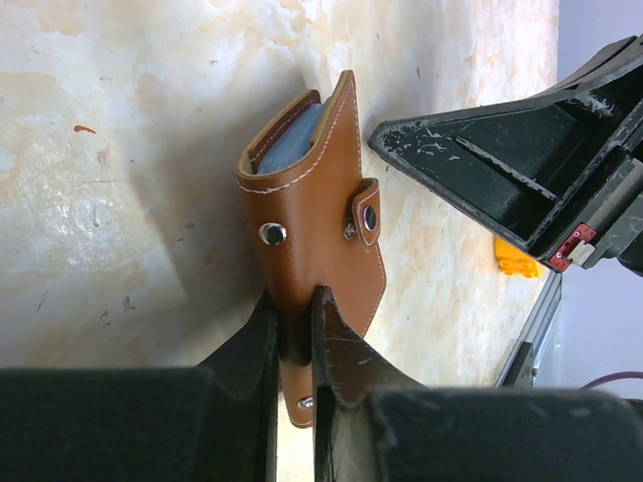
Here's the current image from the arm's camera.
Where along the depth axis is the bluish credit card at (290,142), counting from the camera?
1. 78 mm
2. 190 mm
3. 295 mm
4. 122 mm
4.
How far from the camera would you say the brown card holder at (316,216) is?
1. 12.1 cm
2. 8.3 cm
1.
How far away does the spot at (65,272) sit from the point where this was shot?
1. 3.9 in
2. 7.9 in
1.
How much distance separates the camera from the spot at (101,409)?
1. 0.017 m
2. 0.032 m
2.
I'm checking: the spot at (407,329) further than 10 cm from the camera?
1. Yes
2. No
1.
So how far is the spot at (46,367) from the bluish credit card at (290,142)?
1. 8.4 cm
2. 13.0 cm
1.
